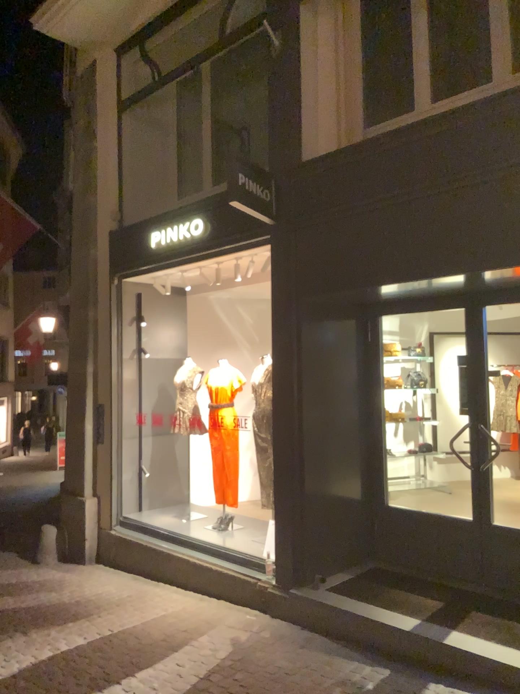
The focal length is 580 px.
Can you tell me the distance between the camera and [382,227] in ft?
13.2

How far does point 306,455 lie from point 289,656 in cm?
138

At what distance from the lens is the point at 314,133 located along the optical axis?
15.5 ft

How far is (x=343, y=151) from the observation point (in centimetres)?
425

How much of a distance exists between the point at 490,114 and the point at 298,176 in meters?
1.51

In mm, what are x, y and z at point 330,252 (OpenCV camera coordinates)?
(536, -653, 4352)

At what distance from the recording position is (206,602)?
4.92 metres

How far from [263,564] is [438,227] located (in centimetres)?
301

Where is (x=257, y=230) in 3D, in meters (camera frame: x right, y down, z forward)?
(-0.01, -0.90, 4.78)

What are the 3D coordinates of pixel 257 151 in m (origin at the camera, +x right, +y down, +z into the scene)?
(-0.01, -1.58, 4.88)

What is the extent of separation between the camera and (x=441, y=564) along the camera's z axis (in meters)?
4.59

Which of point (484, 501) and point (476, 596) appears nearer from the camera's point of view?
point (476, 596)

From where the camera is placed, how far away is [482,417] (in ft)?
14.7

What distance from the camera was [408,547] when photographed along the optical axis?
15.7ft

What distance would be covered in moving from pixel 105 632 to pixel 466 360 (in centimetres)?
343

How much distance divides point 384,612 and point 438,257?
7.83 feet

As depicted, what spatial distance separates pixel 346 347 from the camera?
4.91m

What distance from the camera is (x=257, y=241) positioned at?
4.75 meters

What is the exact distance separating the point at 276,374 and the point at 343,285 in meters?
0.88
